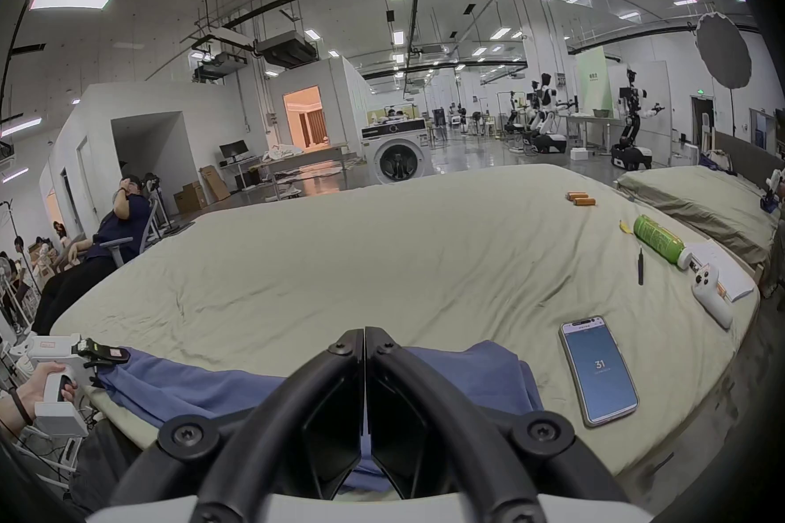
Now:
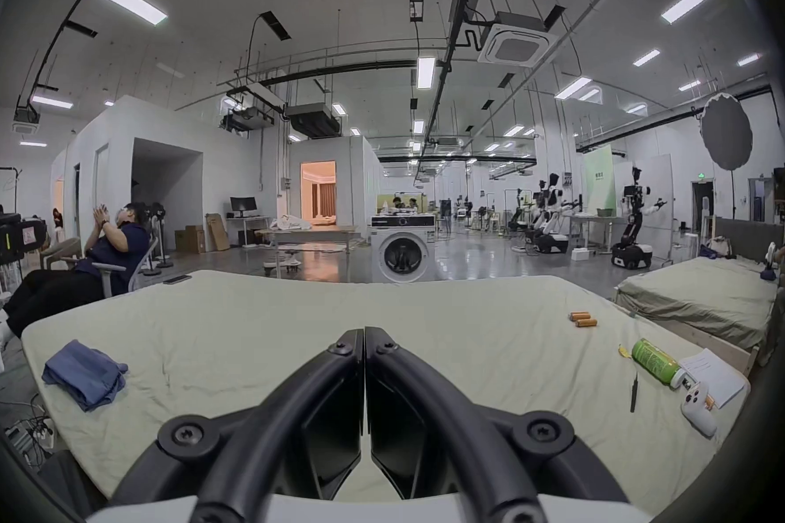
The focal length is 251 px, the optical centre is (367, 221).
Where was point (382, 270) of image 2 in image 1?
[379, 179]
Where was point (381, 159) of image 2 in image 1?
[365, 77]
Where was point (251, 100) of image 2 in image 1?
[218, 46]
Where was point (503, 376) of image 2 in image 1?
[501, 247]
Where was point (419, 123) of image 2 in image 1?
[399, 34]
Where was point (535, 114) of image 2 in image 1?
[520, 16]
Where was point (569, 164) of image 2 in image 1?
[561, 65]
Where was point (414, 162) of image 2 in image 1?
[400, 74]
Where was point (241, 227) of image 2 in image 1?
[237, 172]
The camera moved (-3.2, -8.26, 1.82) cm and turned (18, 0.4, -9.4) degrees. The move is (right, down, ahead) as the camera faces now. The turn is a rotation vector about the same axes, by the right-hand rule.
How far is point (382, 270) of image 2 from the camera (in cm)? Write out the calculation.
Match in image 1: (379, 179)
Lens distortion: small
Corrected for the turn = (379, 179) rotated by (-18, -0.4, 9.4) degrees = (377, 261)
Shift in y = 261 - 270 = -9 px, too small to triangulate
Depth ≈ 232.1 cm
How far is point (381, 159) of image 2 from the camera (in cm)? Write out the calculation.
Match in image 1: (365, 77)
Lens distortion: too large to triangulate
Depth ≈ 882.6 cm
